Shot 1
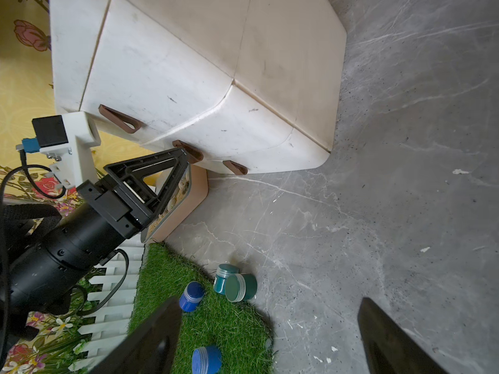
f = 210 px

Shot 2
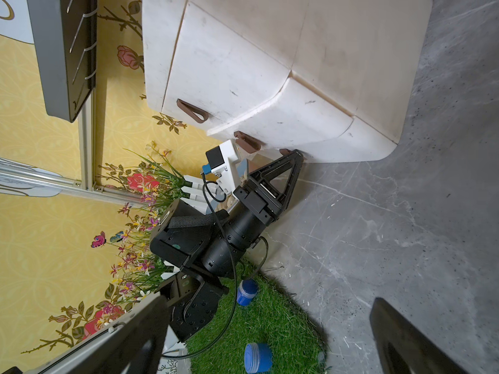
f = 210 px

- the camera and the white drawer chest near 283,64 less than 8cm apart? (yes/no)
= no
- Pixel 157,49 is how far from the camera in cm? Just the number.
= 16.6
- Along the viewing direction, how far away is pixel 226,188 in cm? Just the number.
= 35.1
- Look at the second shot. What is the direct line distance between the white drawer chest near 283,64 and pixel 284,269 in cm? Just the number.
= 27.6
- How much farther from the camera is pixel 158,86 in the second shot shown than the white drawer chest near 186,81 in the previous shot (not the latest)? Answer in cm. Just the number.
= 7.4
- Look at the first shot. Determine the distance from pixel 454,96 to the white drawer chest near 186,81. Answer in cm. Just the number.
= 24.1
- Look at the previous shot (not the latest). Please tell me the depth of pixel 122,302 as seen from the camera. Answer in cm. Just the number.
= 62.9
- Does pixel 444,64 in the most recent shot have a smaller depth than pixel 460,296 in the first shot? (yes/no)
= no
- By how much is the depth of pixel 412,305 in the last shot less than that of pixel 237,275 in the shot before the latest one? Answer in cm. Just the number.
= 11.6
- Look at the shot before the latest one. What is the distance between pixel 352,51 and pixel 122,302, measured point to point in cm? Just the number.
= 77.8
